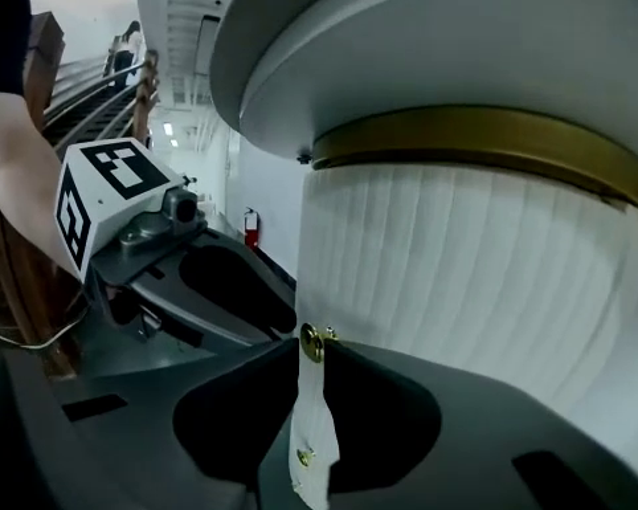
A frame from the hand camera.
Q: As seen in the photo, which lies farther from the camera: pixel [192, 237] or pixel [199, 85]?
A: The farther one is pixel [199, 85].
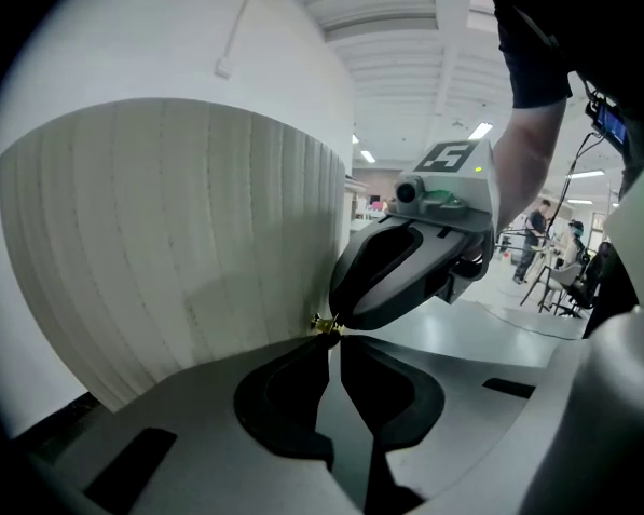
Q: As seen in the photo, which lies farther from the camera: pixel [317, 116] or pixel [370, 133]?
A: The farther one is pixel [370, 133].
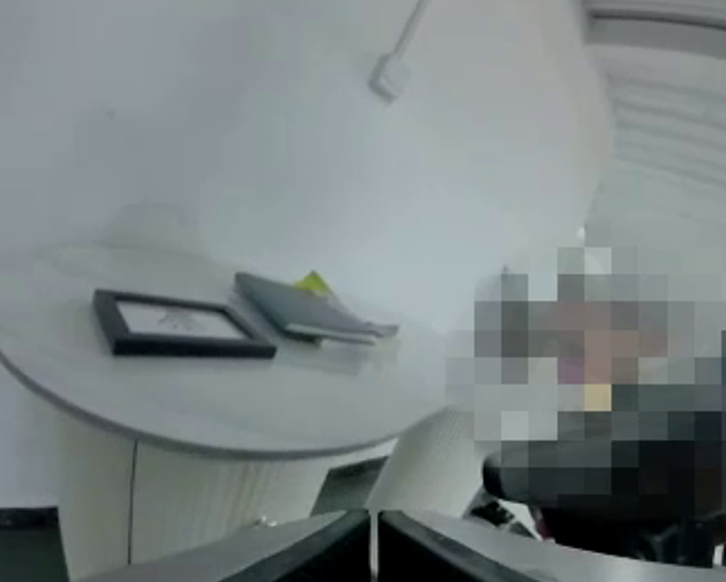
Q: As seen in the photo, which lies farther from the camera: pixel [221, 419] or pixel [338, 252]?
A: The farther one is pixel [338, 252].
